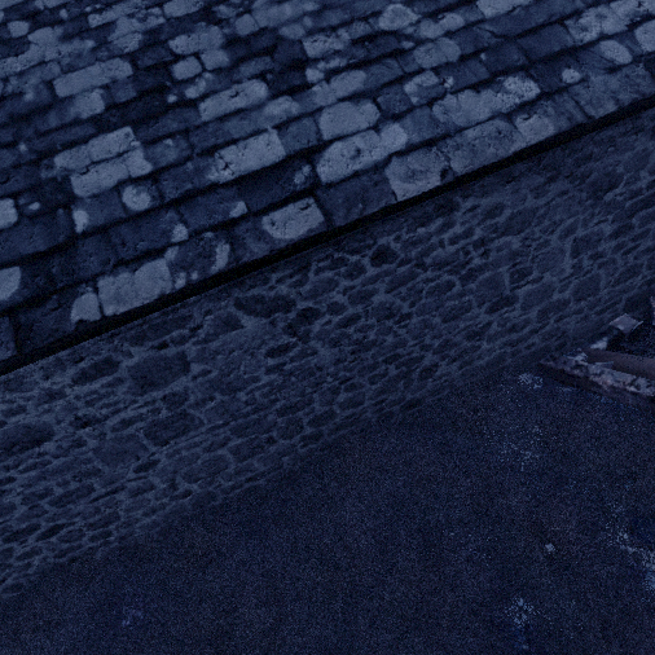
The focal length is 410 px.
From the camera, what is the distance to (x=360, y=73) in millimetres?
3277

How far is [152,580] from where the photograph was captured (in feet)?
14.4

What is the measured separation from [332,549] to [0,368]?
2922 mm

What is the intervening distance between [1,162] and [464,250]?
12.8 ft

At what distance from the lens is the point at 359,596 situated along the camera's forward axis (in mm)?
3370

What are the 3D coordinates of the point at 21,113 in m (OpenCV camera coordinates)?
(-2.49, -1.75, 3.12)

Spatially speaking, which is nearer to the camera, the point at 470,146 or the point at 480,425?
the point at 470,146

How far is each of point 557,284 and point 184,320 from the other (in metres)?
3.73

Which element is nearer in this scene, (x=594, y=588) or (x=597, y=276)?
(x=594, y=588)

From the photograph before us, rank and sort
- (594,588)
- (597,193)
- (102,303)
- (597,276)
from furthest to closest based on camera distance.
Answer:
(597,276)
(597,193)
(594,588)
(102,303)

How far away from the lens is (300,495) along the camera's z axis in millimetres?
4349

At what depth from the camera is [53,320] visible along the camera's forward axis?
2.80 m

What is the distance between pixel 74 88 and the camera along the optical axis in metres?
3.17

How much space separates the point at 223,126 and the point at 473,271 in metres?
2.57

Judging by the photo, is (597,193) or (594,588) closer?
(594,588)

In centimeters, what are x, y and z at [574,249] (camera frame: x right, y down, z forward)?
(246, -80, 422)

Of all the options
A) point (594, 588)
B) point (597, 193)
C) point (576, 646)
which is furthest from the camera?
point (597, 193)

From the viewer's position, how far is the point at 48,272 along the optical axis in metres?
2.89

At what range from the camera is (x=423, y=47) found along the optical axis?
132 inches

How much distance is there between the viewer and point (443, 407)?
183 inches

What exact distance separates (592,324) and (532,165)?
92.0 inches

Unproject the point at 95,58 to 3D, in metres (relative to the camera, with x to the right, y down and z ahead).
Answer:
(-1.96, -2.27, 3.23)

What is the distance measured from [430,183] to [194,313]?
6.84 feet
